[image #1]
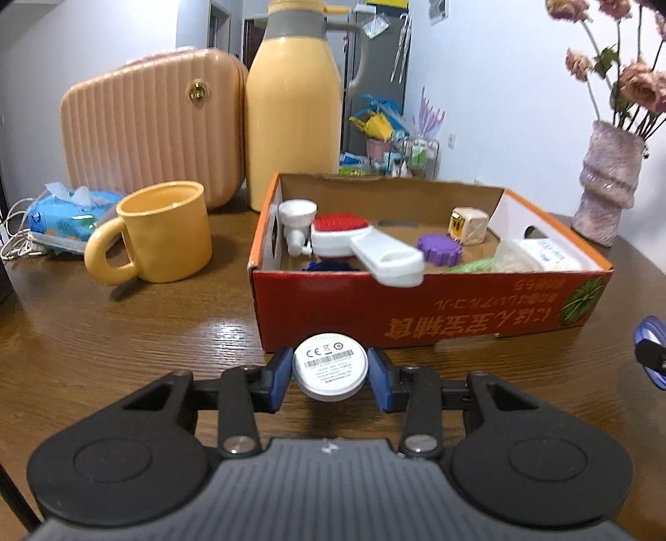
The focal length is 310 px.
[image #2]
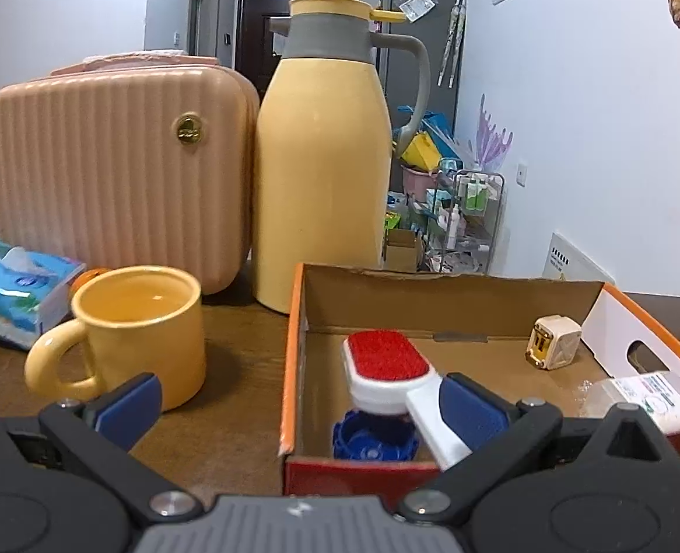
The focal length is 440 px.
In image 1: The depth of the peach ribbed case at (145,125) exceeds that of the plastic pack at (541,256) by 0.115 meters.
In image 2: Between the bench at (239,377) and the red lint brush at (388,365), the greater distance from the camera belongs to the bench.
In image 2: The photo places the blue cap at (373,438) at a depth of 0.263 meters.
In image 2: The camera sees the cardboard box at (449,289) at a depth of 0.404 meters.
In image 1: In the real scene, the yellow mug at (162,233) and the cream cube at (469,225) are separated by 0.349 meters, point to point.
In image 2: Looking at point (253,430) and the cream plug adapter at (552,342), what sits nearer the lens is point (253,430).
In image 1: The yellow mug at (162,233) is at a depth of 0.256 meters.
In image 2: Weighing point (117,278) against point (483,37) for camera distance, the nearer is point (117,278).
